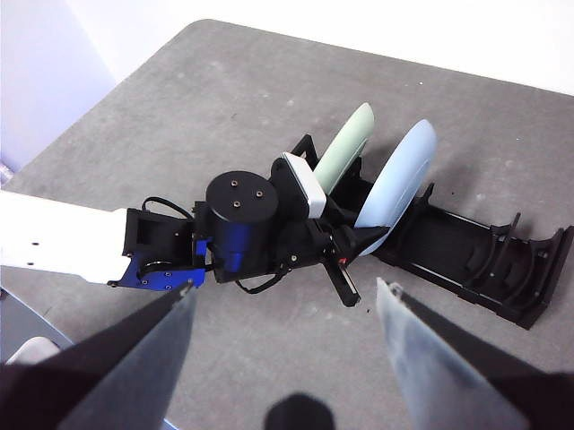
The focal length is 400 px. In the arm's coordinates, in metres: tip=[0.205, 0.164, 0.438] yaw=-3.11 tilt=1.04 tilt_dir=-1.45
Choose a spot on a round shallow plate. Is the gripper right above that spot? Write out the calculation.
Round shallow plate: pixel (399, 179)
Going straight down, the gripper lands: below the picture
Offset right in the picture ≈ 0.081 m
Offset up in the picture ≈ 0.218 m
Picture right, in the arm's axes = (cos(yaw), sin(yaw)) = (cos(-3.11), sin(-3.11)) = (-1.000, -0.032)
Picture up, in the arm's axes = (-sin(yaw), cos(yaw)) = (0.032, -1.000)
Move = offset right × picture right + offset up × picture up = 0.081 × (-1.000, -0.032) + 0.218 × (0.032, -1.000) = (-0.074, -0.221) m
Goal = tip + move = (0.205, 0.164) + (-0.074, -0.221) = (0.131, -0.057) m
Distance to move = √((-0.074)² + (-0.221)²) = 0.233 m
Lined up (within 0.02 m)? 0.233 ≥ 0.02, so no
